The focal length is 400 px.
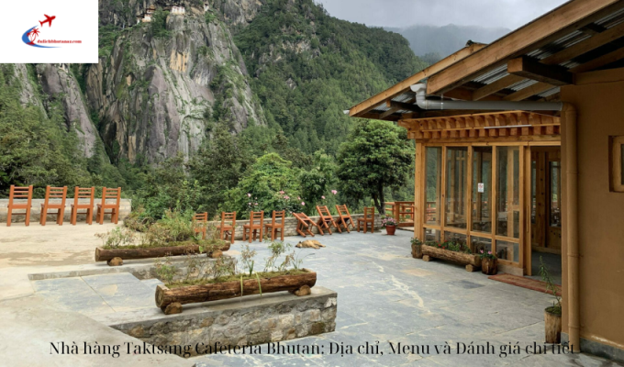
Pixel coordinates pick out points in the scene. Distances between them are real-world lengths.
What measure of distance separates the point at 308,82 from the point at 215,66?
1814 centimetres

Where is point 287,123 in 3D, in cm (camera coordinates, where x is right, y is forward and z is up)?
(-394, 6538, 973)

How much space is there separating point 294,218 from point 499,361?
28.1 ft

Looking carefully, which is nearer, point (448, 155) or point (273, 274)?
point (273, 274)

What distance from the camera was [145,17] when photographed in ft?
205

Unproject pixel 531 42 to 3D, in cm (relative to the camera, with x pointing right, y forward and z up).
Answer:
(180, 330, 115)

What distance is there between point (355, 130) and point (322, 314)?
14.0 metres

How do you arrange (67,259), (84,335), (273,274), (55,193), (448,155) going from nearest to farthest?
(84,335)
(273,274)
(67,259)
(448,155)
(55,193)

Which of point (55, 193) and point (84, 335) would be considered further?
point (55, 193)

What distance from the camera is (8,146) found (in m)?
17.7

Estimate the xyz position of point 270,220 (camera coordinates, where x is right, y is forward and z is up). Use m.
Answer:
(-1.17, 11.32, -1.04)

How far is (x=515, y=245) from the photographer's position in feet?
23.8

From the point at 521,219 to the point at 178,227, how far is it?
5.87m

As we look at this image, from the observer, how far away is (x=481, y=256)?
753 cm

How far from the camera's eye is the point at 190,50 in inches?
2422

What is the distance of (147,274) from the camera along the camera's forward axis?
18.2 feet

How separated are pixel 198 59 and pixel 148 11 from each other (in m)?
11.2

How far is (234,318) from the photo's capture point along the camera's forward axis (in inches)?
152

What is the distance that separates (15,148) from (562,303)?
826 inches

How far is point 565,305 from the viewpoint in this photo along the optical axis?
414cm

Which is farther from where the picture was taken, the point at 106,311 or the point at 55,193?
the point at 55,193

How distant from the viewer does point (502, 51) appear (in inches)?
142

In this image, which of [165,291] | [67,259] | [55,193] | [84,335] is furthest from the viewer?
[55,193]
